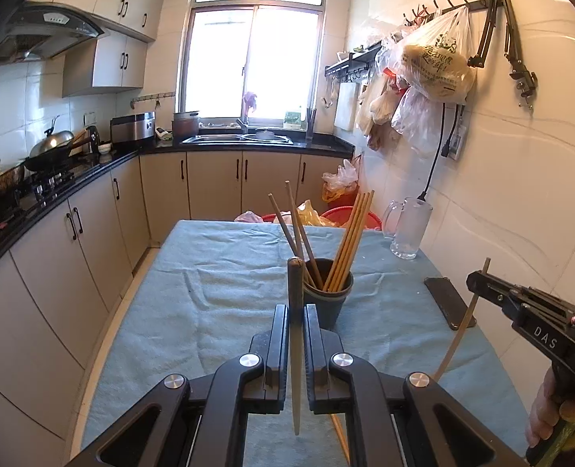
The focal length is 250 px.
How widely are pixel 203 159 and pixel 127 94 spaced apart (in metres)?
1.155

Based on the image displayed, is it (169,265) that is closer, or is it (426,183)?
(169,265)

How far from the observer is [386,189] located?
108.2cm

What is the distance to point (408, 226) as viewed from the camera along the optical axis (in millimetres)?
575

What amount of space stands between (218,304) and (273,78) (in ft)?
6.472

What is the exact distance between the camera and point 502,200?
44.1 cm

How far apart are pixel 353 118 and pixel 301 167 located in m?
0.499

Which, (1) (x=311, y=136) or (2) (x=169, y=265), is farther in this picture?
(1) (x=311, y=136)

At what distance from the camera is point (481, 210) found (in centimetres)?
51.6

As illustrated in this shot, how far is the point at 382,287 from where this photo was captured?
48.9cm

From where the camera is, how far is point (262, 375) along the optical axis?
70mm

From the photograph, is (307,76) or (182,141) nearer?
(182,141)

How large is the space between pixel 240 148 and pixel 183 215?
615mm

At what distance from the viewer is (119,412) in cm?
19.5

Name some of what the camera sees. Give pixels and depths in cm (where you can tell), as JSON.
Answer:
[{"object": "dark grey cup", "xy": [330, 298], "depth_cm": 32.5}, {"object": "pale chopstick", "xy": [295, 373]}, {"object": "red basin", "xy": [350, 218]}]

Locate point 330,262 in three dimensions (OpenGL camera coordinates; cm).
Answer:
(6.8, -4.6, -38.5)

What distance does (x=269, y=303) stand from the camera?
16.67 inches

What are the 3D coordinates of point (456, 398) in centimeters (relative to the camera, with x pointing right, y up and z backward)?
(26.5, -25.5, -24.9)
